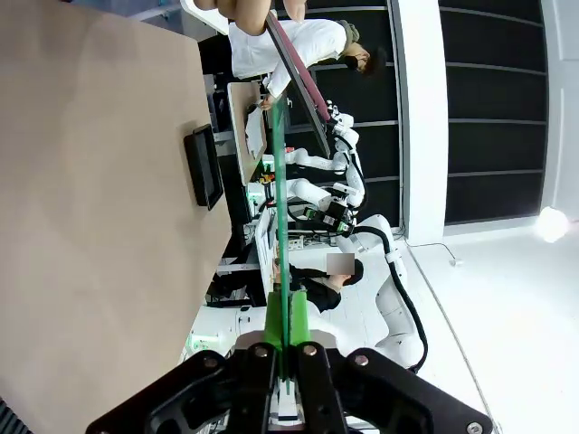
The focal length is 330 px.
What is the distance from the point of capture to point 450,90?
404.8 cm

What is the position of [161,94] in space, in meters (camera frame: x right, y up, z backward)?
(-0.247, 0.246, -0.568)

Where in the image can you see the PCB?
[285,235]

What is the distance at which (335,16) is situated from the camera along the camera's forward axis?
381.0 cm

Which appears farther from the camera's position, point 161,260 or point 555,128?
point 555,128

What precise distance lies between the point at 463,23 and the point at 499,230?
3.401 m

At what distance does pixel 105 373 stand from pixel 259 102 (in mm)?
2390

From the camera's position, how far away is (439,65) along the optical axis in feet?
12.498

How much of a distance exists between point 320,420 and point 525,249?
5478 millimetres

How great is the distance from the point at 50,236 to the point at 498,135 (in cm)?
549.3

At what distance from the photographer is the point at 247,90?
2.099 meters

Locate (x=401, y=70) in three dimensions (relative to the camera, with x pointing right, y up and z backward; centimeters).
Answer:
(153.5, 208.3, -399.3)

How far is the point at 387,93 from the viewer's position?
168.99 inches

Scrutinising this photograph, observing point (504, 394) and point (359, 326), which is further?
point (359, 326)

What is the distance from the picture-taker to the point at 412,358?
836 millimetres

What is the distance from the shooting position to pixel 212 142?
0.807m

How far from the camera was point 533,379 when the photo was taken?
222.6 cm

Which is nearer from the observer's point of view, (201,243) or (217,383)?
(217,383)
